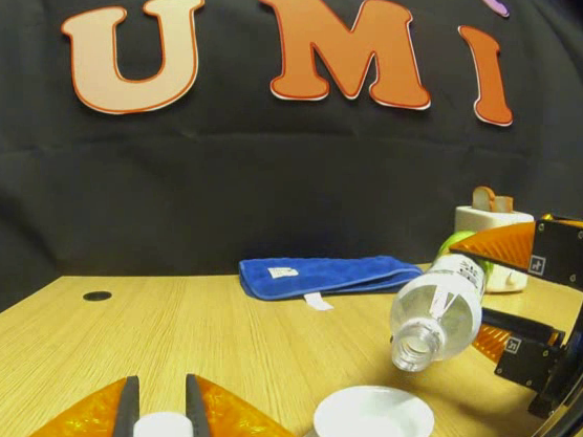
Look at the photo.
Prompt: Is pixel (318, 334) farther from the camera than the spot near (163, 433), or is it the other way around? Tell me briefly.
Response: Pixel (318, 334), I'd say.

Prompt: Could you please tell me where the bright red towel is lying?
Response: The towel is actually blue rather than red, and it is lying towards the back of the wooden table.

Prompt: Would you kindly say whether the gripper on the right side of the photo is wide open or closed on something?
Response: The gripper on the right is closed around a clear bottle.

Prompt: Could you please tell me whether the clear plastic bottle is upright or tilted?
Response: The bottle is tilted, with its mouth pointing down and towards the camera.

